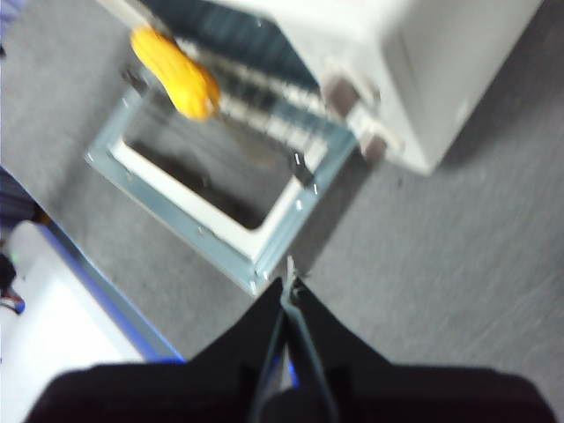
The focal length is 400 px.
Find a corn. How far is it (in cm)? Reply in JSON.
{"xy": [176, 71], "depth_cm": 32.8}
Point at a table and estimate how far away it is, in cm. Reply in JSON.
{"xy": [440, 265], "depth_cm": 31.5}
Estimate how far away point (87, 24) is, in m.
0.609
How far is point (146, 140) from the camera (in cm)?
49.2
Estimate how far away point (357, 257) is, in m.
0.344
